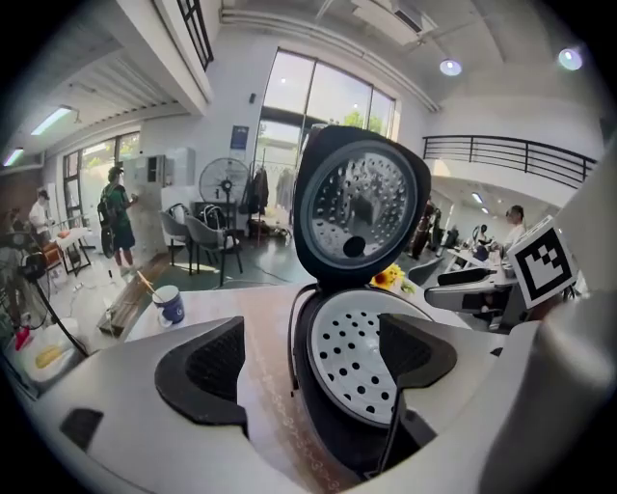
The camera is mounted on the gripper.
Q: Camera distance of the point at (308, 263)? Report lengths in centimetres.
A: 24.5 cm
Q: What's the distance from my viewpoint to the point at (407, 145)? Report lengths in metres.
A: 3.363 m
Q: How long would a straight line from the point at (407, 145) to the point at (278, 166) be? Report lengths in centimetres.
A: 377.9 cm
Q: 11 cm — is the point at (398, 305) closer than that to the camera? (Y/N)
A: N
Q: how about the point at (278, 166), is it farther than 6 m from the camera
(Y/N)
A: N
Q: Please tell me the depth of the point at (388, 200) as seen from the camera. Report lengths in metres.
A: 0.233 m
